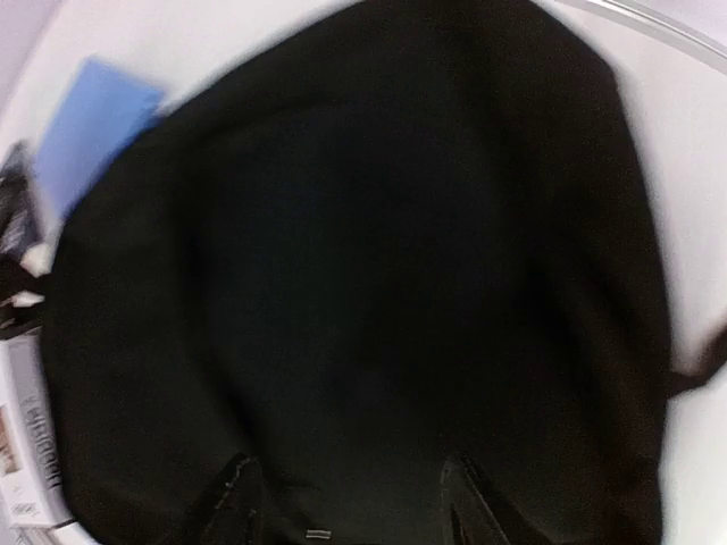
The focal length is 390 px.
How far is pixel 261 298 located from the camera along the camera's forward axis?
0.224m

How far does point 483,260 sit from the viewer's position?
7.33 inches

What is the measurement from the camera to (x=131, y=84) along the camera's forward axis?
314 millimetres

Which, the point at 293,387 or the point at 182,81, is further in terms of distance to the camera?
the point at 182,81

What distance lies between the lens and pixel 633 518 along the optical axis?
14.1 centimetres

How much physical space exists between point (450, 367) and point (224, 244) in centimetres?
14.8

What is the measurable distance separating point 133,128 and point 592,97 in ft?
1.166

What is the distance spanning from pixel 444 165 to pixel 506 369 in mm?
108

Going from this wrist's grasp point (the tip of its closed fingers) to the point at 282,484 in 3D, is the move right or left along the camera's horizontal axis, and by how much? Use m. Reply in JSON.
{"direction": "left", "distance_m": 0.045}

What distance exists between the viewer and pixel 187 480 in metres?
0.220

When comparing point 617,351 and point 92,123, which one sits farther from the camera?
point 92,123

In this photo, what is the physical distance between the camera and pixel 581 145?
0.572ft

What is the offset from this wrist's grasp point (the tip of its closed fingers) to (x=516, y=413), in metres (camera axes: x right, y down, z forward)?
(0.076, 0.017, 0.078)

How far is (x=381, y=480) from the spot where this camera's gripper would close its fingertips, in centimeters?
11.4

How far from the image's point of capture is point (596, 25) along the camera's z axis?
0.193m

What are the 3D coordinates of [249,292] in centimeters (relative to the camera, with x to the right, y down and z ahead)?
(-6.3, 1.1, 22.6)

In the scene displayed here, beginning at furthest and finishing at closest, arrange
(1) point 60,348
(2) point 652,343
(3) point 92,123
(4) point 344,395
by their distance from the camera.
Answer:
(3) point 92,123 → (1) point 60,348 → (4) point 344,395 → (2) point 652,343

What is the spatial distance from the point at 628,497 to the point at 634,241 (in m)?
0.133

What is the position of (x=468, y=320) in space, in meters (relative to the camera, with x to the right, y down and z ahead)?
(0.056, 0.023, 0.187)

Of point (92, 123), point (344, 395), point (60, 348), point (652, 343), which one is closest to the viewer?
point (652, 343)

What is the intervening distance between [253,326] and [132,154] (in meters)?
0.149

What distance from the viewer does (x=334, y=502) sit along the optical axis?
193 millimetres

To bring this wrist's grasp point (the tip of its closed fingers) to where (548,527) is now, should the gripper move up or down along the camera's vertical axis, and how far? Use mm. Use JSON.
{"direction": "down", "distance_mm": 77}

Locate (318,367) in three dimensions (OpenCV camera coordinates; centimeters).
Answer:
(-2.0, 5.2, 21.1)

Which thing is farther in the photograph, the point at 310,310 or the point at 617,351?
the point at 310,310

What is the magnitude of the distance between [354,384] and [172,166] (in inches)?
7.19

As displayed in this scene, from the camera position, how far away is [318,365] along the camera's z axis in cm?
21.2
